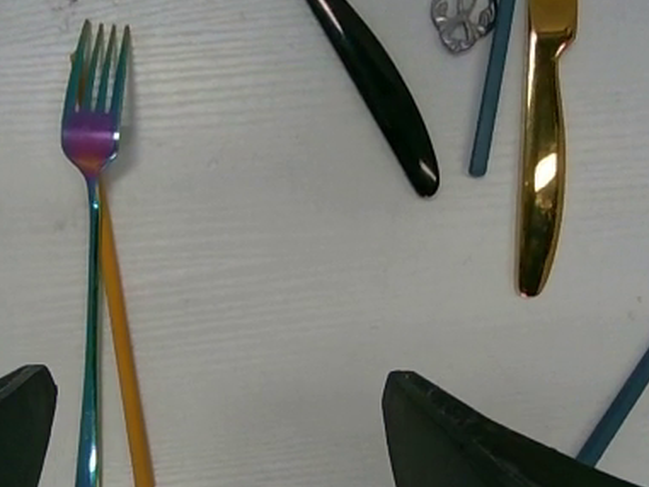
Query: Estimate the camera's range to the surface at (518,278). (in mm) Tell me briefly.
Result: Measured from the camera, the surface at (518,278) is 284 millimeters away.
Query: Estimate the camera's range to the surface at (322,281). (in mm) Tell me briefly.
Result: Measured from the camera, the surface at (322,281) is 279 millimeters away.
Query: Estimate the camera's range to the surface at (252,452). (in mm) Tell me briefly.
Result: Measured from the camera, the surface at (252,452) is 279 millimeters away.
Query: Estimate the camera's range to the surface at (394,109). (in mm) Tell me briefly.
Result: Measured from the camera, the surface at (394,109) is 273 millimeters away.
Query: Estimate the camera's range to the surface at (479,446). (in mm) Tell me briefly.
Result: Measured from the camera, the surface at (479,446) is 97 millimeters away.
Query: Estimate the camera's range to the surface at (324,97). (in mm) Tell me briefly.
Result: Measured from the camera, the surface at (324,97) is 275 millimeters away.
